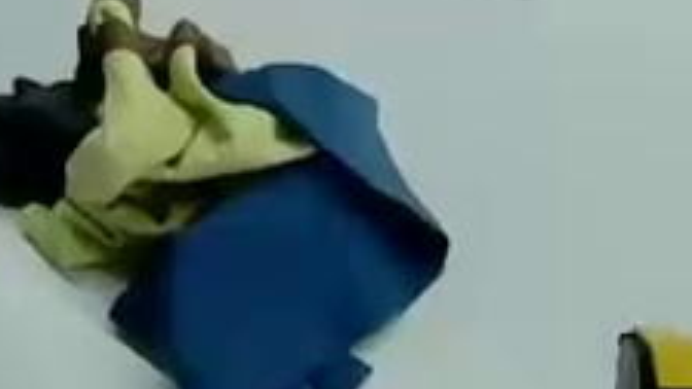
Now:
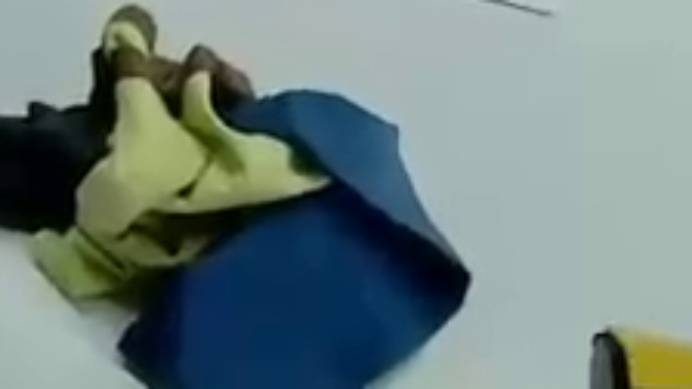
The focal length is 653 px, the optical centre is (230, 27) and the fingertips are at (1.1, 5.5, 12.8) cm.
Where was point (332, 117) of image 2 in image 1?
[314, 88]
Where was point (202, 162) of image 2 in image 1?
[190, 132]
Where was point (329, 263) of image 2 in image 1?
[314, 229]
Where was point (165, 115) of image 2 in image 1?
[153, 87]
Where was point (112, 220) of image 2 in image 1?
[102, 190]
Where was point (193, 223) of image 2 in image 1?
[180, 192]
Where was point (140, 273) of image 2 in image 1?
[130, 241]
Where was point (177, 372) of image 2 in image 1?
[170, 338]
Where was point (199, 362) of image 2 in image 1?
[190, 328]
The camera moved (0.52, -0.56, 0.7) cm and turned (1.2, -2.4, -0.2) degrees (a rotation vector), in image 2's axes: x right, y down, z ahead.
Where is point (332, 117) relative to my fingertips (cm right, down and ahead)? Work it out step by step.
In image 1: (314, 88)
Lens distortion: too large to triangulate
Depth by eye ≈ 27.3 cm
Right of the camera = (x − centre x) × depth ÷ focal length = (332 − 230) × 27.3 ÷ 653 = 4.3 cm
Down from the camera = (y − centre y) × depth ÷ focal length = (117 − 27) × 27.3 ÷ 653 = 3.8 cm
From the fingertips = (right, down, depth) − fingertips = (4.3, 3.8, 27.3) − (1.1, 5.5, 12.8) = (3.2, -1.7, 14.5) cm
Between the fingers? no
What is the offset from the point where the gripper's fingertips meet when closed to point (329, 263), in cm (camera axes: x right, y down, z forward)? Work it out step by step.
In image 1: (314, 229)
Lens distortion: too large to triangulate
Depth by eye ≈ 23.3 cm
Right of the camera ≈ 3.7 cm
Down from the camera ≈ 8.9 cm
From the fingertips = (right, down, depth) − fingertips = (3.7, 8.9, 23.3) − (1.1, 5.5, 12.8) = (2.6, 3.4, 10.5) cm
Between the fingers? no
